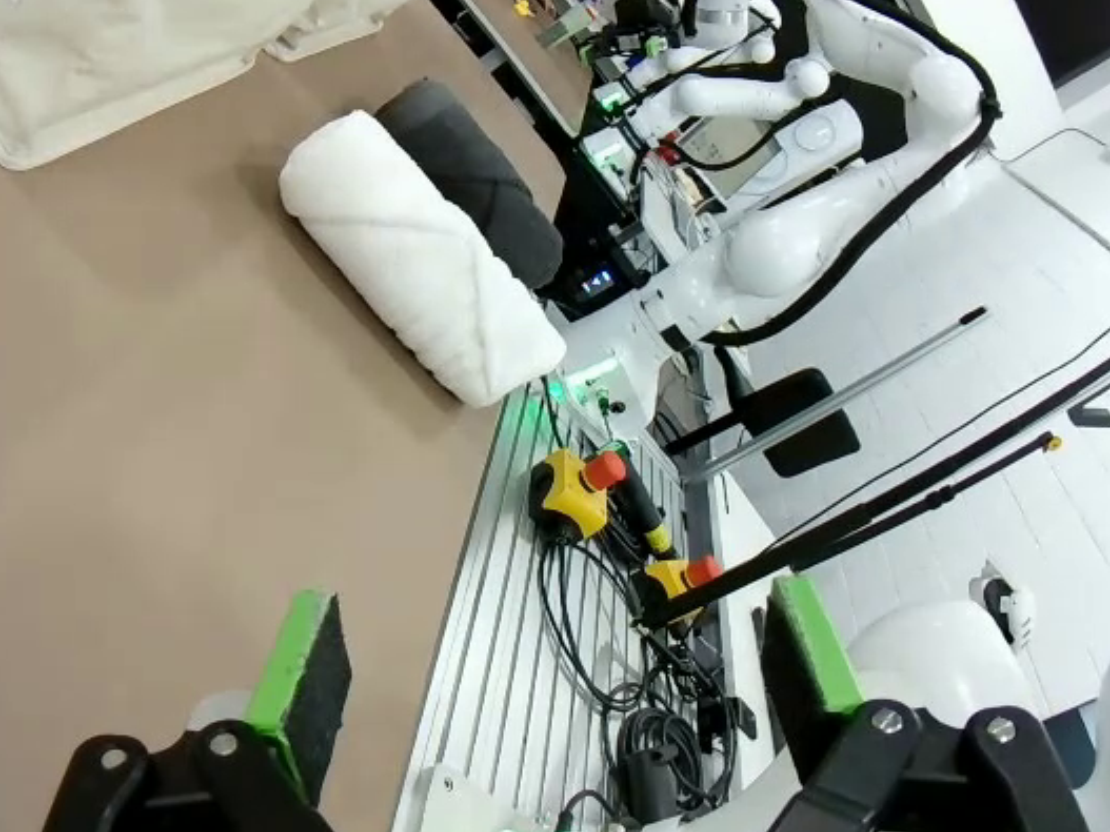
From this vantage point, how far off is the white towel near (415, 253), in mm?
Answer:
459 mm.
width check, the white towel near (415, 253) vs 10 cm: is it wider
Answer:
No.
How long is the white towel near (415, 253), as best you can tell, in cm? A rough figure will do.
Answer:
21 cm.
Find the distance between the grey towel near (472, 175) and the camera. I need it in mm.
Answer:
616 mm.
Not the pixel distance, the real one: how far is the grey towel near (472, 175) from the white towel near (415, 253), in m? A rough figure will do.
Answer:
0.18 m.
